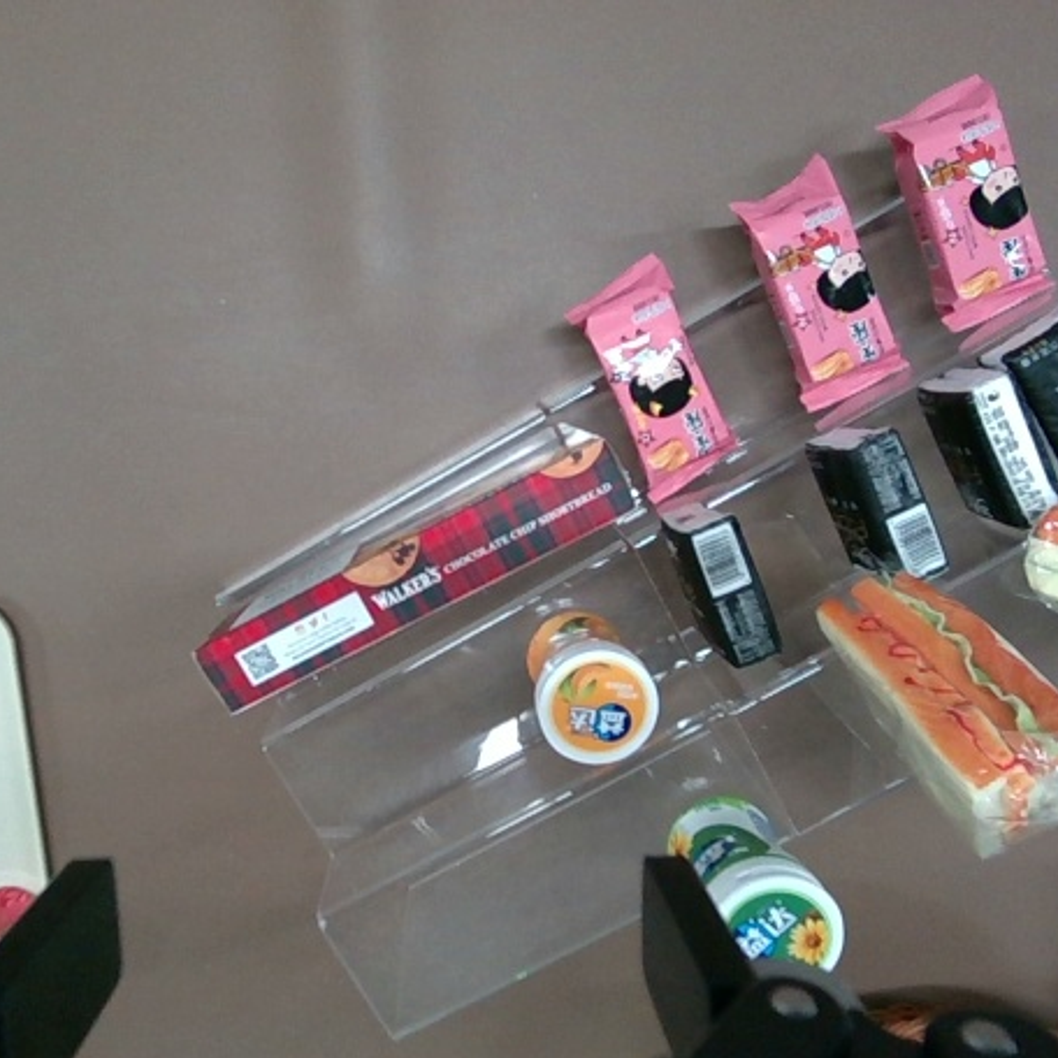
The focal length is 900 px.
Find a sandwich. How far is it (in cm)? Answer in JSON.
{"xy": [994, 741], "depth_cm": 33.0}
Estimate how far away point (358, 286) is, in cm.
54.3
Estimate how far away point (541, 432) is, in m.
0.549
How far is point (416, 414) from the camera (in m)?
0.554
